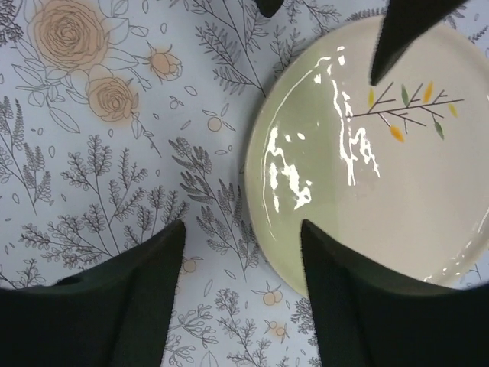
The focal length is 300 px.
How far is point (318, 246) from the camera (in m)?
0.105
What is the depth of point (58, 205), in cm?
18.9
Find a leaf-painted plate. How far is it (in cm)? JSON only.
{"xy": [383, 164], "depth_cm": 21.6}
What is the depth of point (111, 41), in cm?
17.8
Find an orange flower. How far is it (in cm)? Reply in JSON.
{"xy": [66, 34], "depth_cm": 17.3}
